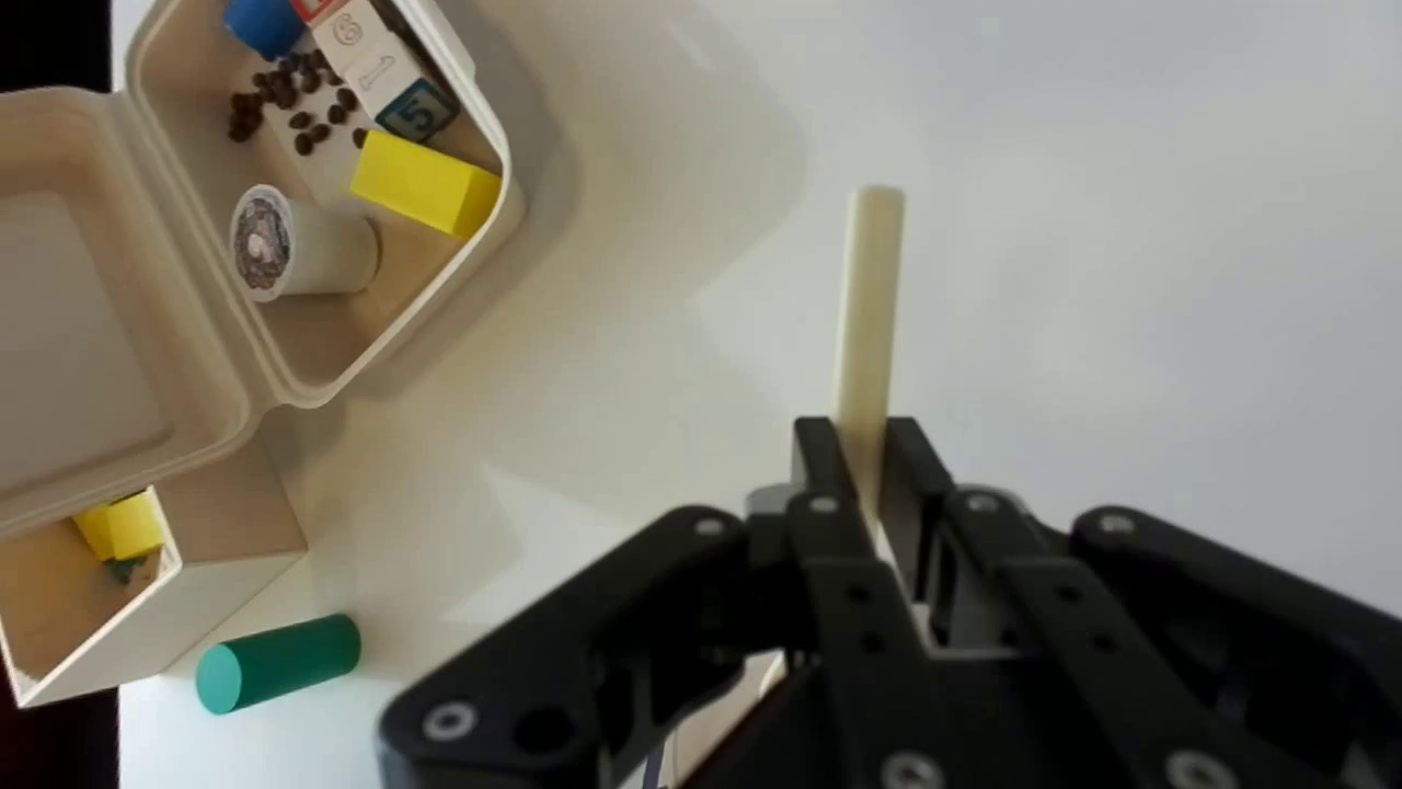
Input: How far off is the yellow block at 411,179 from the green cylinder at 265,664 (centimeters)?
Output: 21.0
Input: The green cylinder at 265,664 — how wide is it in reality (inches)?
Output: 1.1
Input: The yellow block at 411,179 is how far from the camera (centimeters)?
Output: 33.9
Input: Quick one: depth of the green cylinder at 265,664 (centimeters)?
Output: 33.2
